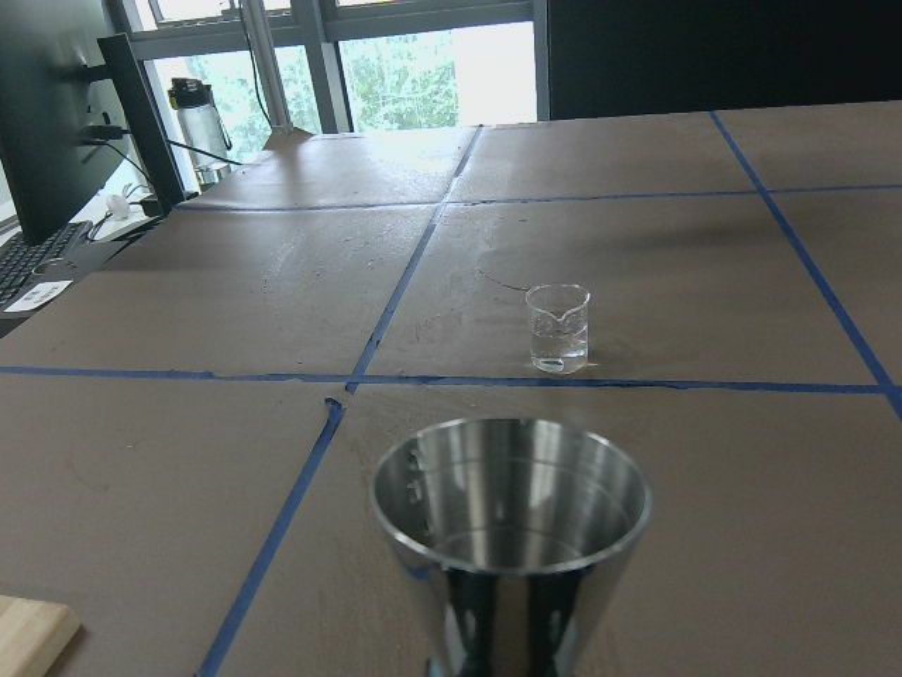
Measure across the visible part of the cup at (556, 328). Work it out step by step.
Physical size ≈ 4.4 cm
Edges: (530, 328), (587, 328)
Size in the image = 587 - 530 = 57 px
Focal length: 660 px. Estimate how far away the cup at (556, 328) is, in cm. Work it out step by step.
Distance = focal length * physical size / size in the image = 660 * 4.4 / 57 = 50.9 cm
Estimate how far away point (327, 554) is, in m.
0.390
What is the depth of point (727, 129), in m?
1.028
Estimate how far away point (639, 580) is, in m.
0.352
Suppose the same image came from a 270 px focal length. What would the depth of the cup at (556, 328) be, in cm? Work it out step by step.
Distance = focal length * physical size / size in the image = 270 * 4.4 / 57 = 20.8 cm
